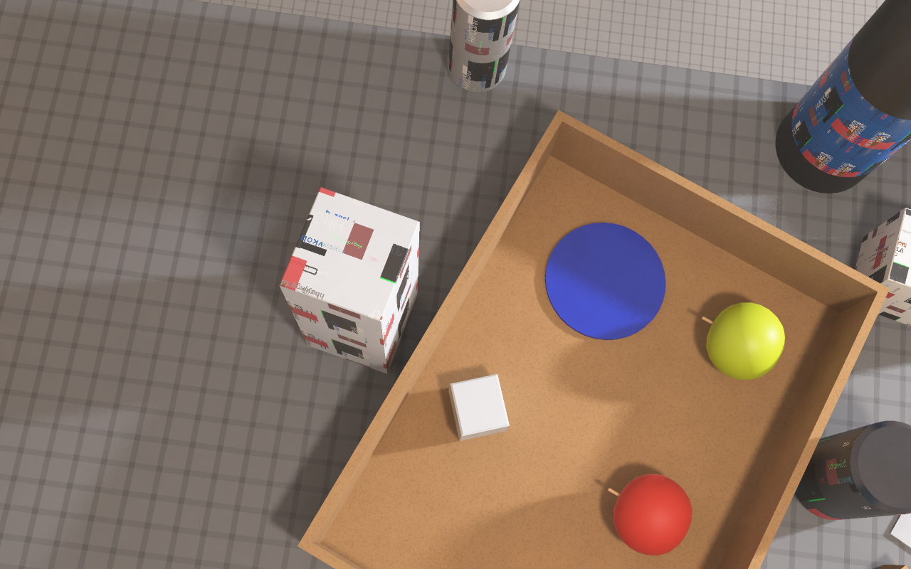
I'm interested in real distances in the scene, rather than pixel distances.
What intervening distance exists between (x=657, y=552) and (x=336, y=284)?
1.075 ft

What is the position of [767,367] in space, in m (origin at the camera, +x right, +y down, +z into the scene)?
(0.249, 0.066, 0.792)

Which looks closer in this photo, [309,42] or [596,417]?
[596,417]

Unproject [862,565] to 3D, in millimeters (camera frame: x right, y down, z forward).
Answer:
(329, 227, 804)

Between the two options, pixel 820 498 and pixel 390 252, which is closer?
pixel 390 252

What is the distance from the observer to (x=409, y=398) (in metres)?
0.821

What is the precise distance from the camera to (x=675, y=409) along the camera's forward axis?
2.717ft

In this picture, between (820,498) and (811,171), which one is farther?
(811,171)

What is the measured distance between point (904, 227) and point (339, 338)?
46.0 cm

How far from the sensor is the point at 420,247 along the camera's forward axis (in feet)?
2.817

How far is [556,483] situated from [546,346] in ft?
0.374

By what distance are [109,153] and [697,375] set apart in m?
0.542

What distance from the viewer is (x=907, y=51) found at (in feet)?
2.221

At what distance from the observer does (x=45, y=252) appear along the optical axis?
843mm

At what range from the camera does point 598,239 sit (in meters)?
0.861

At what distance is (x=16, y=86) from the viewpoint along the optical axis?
0.881 m

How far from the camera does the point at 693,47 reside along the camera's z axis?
1792 millimetres
